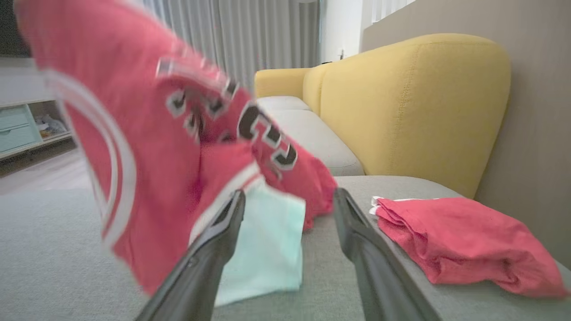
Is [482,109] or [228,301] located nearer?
[228,301]

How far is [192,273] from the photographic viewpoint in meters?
0.07

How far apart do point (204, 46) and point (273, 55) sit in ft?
3.38

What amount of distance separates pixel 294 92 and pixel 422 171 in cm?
237.9

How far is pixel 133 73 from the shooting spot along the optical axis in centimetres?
15.8

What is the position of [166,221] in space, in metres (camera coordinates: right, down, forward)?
(-0.100, 0.036, 0.183)

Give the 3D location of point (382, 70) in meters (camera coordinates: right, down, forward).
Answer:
(0.277, -0.310, 0.625)

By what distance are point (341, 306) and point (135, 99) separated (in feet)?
0.82

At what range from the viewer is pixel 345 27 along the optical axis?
76.87 inches

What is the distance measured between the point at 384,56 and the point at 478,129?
0.33m

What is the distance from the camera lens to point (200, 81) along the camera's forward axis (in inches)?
6.72

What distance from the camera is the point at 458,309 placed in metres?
0.20

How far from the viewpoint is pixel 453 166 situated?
594 mm

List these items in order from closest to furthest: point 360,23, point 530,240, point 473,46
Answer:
point 530,240 → point 473,46 → point 360,23

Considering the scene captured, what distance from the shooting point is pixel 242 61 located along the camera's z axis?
3362 mm

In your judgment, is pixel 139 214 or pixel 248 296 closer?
pixel 139 214

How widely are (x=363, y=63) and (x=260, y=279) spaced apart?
825mm

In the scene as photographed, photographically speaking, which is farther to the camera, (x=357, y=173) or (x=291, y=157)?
(x=357, y=173)

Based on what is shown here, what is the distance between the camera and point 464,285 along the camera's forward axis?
22.7 cm

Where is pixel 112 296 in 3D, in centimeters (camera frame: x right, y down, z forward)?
(-17.7, 12.1, 21.8)

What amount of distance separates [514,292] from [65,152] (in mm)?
3001

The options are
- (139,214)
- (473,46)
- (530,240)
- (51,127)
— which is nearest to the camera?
(139,214)

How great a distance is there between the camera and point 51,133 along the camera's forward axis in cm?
201.1
